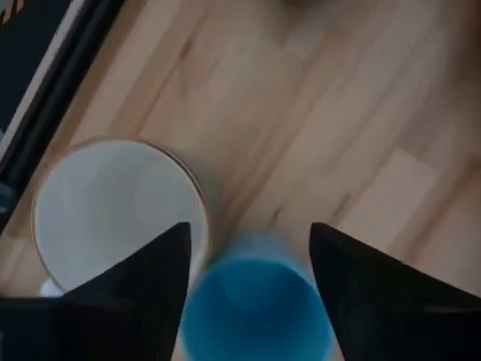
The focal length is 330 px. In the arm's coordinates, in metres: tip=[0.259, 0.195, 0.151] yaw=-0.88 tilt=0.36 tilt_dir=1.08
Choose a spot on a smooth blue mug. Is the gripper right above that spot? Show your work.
Smooth blue mug: at (254, 300)
Going straight down, the gripper lands at: (266, 205)
Error right in the image: about -0.010 m
Error up in the image: about -0.077 m
Image right, in the arm's axes = (cos(yaw), sin(yaw)) = (cos(-0.88), sin(-0.88)) = (0.637, -0.771)
Image up, in the arm's axes = (-sin(yaw), cos(yaw)) = (0.771, 0.637)
Move = error right * image right + error up * image up = -0.010 * (0.637, -0.771) + (-0.077) * (0.771, 0.637) = (-0.066, -0.041) m
Target = tip + move = (0.259, 0.195) + (-0.066, -0.041) = (0.193, 0.154) m
Distance to move = sqrt((-0.066)^2 + (-0.041)^2) = 0.078 m
Lined up (within 0.02 m)? 0.078 >= 0.02, so no
